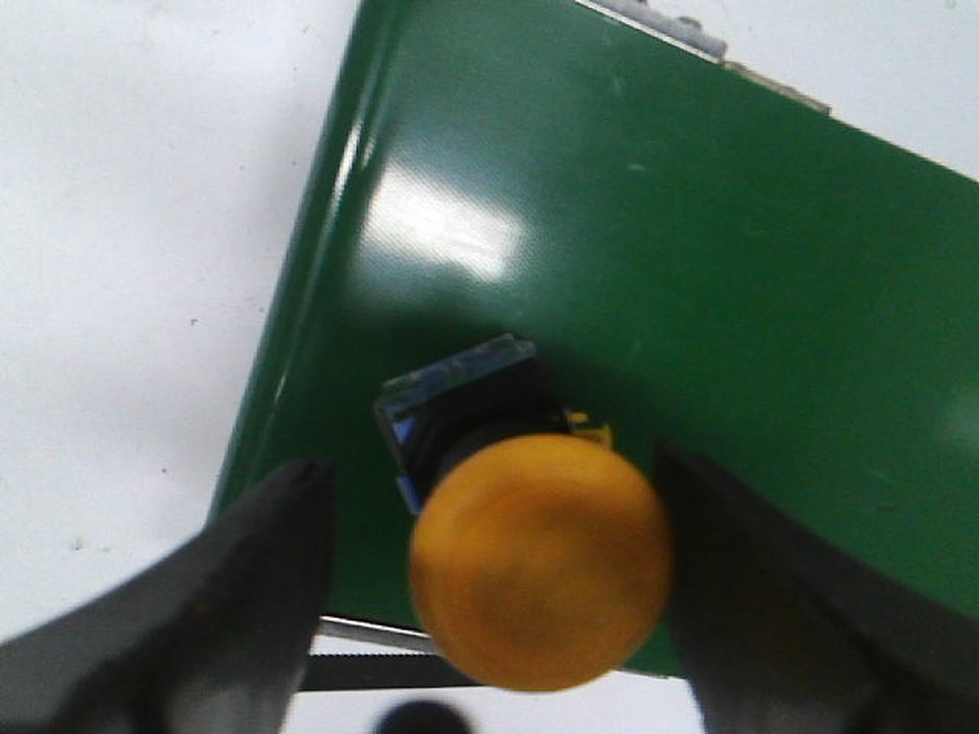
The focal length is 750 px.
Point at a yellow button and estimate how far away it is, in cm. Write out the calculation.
Location: (542, 551)
Edges: (410, 562), (672, 562)
Size in pixels = 672 − 410 = 262 px
True size ≈ 4.0 cm
Depth = focal length × true size / size in pixels = 750 × 4.0 / 262 = 11.5 cm
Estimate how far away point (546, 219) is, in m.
0.17
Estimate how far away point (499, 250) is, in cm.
17.1
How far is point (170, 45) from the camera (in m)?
0.21
